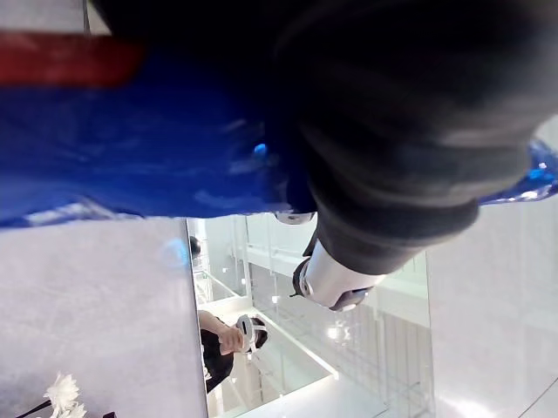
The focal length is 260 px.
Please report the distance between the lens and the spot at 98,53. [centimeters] 6.2
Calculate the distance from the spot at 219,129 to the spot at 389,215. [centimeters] 5.8
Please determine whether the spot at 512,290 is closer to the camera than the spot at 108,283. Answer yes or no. No.
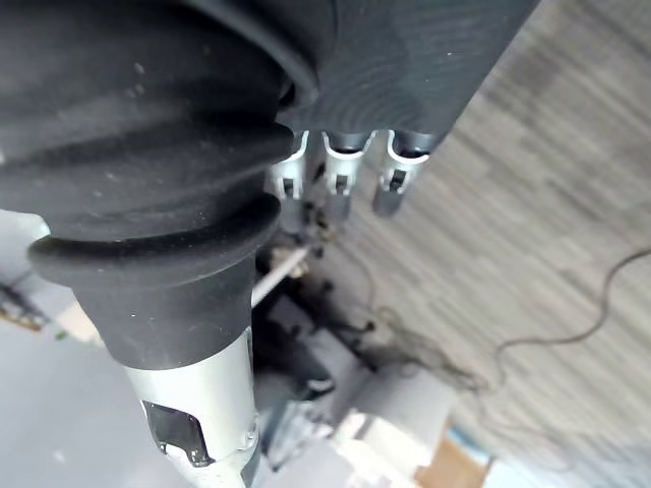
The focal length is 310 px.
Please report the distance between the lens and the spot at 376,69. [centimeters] 6.2
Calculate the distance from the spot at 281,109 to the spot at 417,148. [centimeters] 5.1
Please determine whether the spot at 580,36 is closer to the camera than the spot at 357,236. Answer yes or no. Yes.
